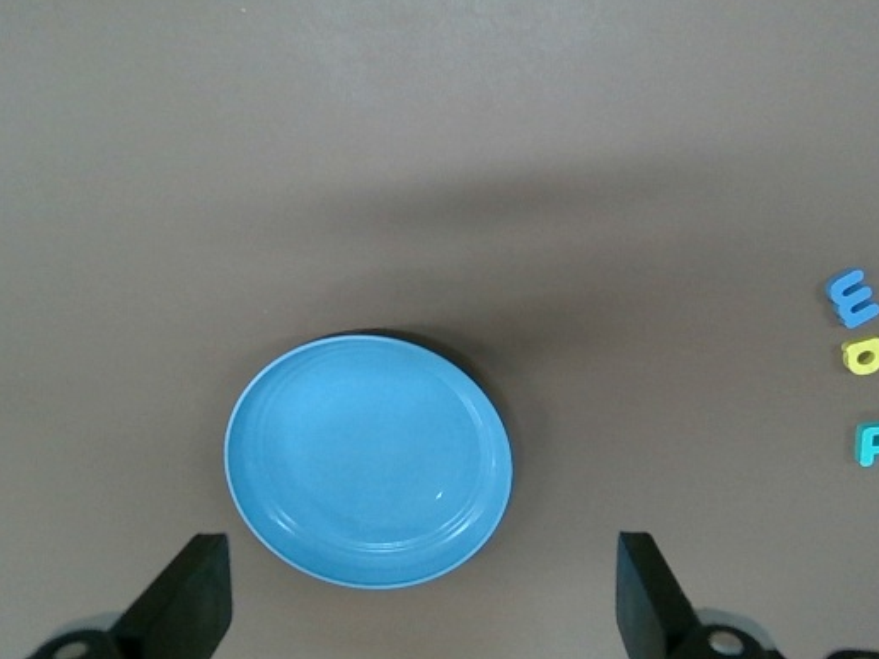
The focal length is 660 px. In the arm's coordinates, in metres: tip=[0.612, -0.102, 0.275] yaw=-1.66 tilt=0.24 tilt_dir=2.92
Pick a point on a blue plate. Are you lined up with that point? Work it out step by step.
Blue plate: pixel (368, 452)
Where the gripper would land: (463, 254)
Gap right in the image ≈ -0.070 m
Gap up in the image ≈ -0.142 m
Image right, in the arm's axes = (cos(yaw), sin(yaw)) = (cos(-1.66), sin(-1.66)) = (-0.089, -0.996)
Image up, in the arm's axes = (-sin(yaw), cos(yaw)) = (0.996, -0.089)
Move = gap right × image right + gap up × image up = -0.070 × (-0.089, -0.996) + (-0.142) × (0.996, -0.089) = (-0.135, 0.082) m
Goal = tip + move = (0.612, -0.102) + (-0.135, 0.082) = (0.477, -0.020) m
Length of the move = √((-0.135)² + 0.082²) = 0.158 m
Lined up (within 0.02 m)? 0.158 ≥ 0.02, so no
